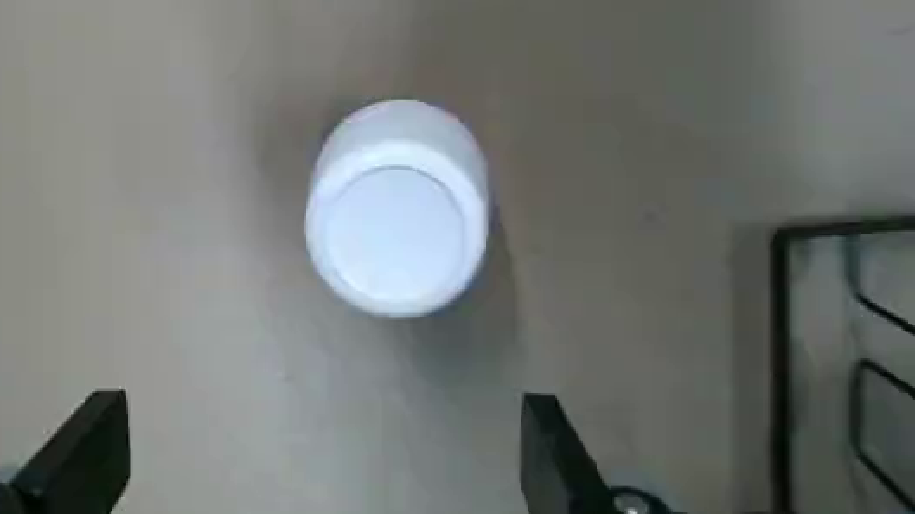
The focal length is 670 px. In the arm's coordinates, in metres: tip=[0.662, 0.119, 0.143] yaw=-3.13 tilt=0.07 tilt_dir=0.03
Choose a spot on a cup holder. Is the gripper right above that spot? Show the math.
Cup holder: at (782, 369)
Where the gripper would land: (372, 263)
Gap right in the image ≈ 0.177 m
Gap up in the image ≈ -0.045 m
Image right, in the arm's axes = (cos(yaw), sin(yaw)) = (cos(-3.13), sin(-3.13)) = (-1.000, -0.012)
Image up, in the arm's axes = (-sin(yaw), cos(yaw)) = (0.012, -1.000)
Move = gap right · image right + gap up · image up = 0.177 · (-1.000, -0.012) + (-0.045) · (0.012, -1.000) = (-0.178, 0.043) m
Target = tip + move = (0.662, 0.119) + (-0.178, 0.043) = (0.484, 0.162) m
Length of the move = √((-0.178)² + 0.043²) = 0.183 m
Lined up (within 0.02 m)? 0.183 ≥ 0.02, so no
